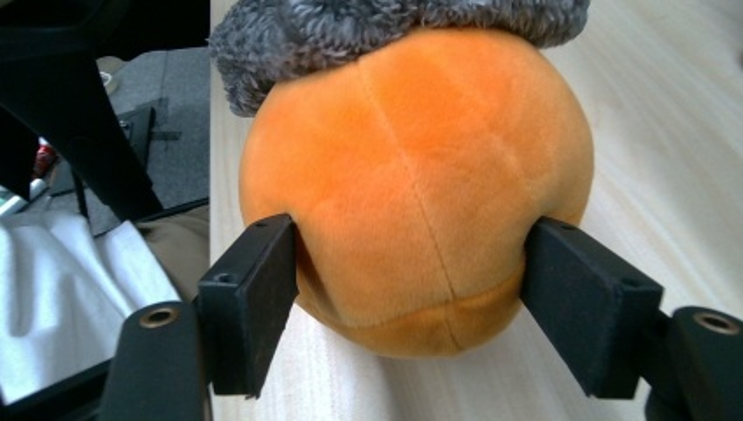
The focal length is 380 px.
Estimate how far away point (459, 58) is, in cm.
8.7
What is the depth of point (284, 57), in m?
0.09
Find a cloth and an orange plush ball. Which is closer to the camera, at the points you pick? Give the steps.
Cloth: at (81, 279), depth ~ 26.2 cm
Orange plush ball: at (419, 148), depth ~ 9.7 cm
Comparison: 9.7 < 26.2
Answer: orange plush ball
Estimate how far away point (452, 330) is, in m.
0.11
